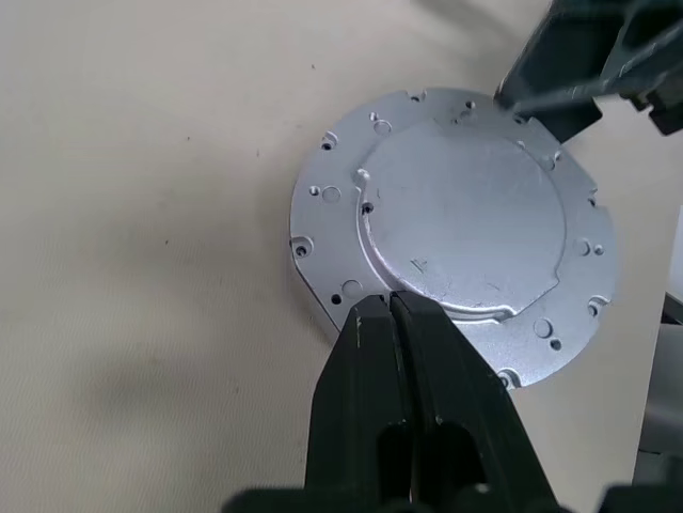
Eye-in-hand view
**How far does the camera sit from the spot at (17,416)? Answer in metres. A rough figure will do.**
Approximately 0.09 m.

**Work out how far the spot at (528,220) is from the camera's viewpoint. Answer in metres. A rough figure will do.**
0.12 m, roughly.

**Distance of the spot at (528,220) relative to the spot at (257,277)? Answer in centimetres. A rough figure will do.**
About 8 cm apart.

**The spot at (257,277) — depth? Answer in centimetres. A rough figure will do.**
It's 12 cm away.

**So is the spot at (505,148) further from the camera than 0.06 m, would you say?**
yes

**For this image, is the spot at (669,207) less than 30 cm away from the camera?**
yes

